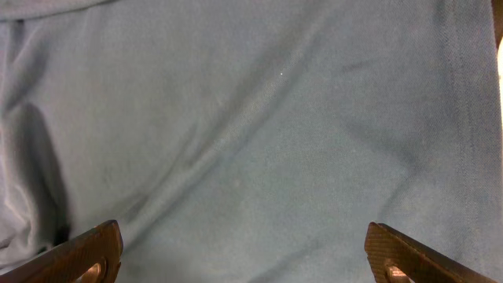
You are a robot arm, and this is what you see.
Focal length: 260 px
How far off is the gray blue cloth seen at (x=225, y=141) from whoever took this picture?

Around 23.0 cm

